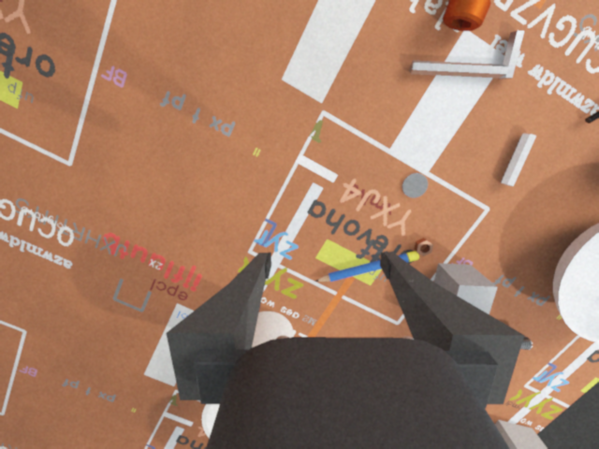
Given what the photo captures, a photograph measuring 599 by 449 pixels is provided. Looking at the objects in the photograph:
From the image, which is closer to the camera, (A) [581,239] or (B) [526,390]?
(A) [581,239]

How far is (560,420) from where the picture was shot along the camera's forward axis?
1.543m

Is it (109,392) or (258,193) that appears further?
(109,392)

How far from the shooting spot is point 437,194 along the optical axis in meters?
0.236

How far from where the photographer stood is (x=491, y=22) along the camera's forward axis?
0.197 m

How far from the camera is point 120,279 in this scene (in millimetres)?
267

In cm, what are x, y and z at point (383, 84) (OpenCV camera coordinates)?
(6.1, -10.2, 21.0)

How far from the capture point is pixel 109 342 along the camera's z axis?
0.291 meters

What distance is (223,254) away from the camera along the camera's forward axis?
257mm

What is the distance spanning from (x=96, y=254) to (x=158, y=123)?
0.440 ft

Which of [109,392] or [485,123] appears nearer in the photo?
[485,123]

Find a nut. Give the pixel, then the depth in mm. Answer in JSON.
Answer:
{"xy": [426, 250], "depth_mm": 249}

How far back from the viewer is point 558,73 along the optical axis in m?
0.206

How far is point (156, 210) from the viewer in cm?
24.4

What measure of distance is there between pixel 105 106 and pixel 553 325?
1.438 ft

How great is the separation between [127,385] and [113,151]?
0.818 ft

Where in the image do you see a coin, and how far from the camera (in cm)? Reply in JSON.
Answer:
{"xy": [415, 185], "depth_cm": 23.2}

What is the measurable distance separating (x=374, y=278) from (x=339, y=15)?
0.681ft

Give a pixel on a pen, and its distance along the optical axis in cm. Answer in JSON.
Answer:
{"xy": [363, 268], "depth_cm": 25.1}

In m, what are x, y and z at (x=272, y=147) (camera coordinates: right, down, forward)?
(-0.021, -0.061, 0.226)

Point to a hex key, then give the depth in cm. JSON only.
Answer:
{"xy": [474, 67], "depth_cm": 19.9}
